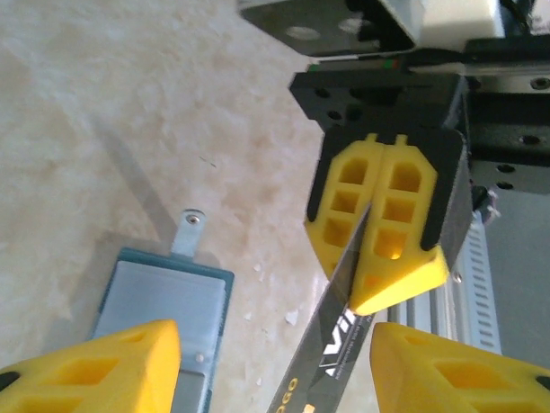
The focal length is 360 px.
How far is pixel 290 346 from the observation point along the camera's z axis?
1.049ft

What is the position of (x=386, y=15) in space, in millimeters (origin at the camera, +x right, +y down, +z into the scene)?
(28, -48, 89)

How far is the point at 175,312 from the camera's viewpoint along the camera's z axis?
295 mm

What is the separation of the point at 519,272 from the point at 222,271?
38.3cm

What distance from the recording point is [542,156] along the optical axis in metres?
0.135

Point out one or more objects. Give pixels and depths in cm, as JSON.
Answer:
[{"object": "dark credit card", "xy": [325, 356], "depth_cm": 12.2}]

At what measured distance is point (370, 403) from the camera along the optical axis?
1.042 ft

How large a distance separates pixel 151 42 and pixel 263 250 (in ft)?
0.970

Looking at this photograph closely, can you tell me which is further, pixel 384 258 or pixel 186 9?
pixel 186 9

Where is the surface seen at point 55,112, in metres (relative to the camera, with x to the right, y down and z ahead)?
(-0.223, -0.096, 0.354)

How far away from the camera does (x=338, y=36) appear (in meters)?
0.105

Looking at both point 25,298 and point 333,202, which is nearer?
point 333,202

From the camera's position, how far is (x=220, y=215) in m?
0.358

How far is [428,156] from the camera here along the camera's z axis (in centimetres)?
11.7

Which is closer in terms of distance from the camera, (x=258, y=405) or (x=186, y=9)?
(x=258, y=405)

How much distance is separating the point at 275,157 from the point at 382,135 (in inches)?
11.39

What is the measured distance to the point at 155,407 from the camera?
0.249 ft

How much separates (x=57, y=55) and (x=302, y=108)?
0.357 meters
